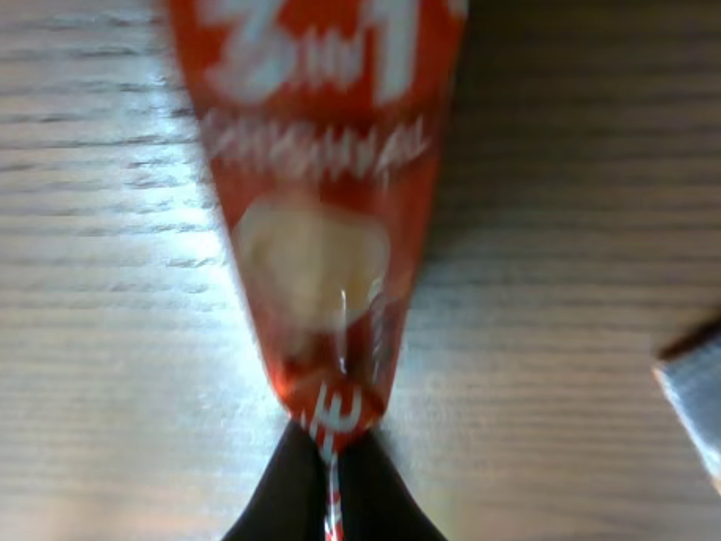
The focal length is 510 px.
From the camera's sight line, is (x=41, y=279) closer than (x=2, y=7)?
No

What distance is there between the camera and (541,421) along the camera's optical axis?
110mm

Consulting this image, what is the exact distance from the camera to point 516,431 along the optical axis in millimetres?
113

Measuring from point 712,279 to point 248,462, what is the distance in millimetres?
101

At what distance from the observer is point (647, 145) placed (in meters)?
0.068

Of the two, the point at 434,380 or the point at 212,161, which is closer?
the point at 212,161

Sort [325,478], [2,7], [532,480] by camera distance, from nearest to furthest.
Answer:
1. [2,7]
2. [325,478]
3. [532,480]

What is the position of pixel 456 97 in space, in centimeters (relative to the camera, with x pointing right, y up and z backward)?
(1.1, 2.1, -6.3)

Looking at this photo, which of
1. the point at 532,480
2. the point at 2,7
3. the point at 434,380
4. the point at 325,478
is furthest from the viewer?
the point at 532,480

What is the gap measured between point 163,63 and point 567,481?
0.125m

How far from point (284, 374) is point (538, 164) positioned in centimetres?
4.9

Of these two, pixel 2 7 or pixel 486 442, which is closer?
pixel 2 7

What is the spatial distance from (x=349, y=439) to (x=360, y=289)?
2.4 cm

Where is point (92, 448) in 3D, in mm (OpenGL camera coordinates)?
(-65, -43, -120)

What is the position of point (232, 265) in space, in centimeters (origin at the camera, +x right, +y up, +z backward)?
(-2.0, 0.1, -8.0)

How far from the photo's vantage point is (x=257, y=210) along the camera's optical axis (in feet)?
0.215

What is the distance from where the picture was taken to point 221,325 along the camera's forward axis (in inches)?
3.55

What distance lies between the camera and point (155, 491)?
0.440 feet

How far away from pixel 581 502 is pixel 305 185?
0.119 metres

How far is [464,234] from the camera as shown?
0.077 metres

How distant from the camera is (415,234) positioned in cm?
7.2

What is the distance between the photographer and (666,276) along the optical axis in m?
0.083
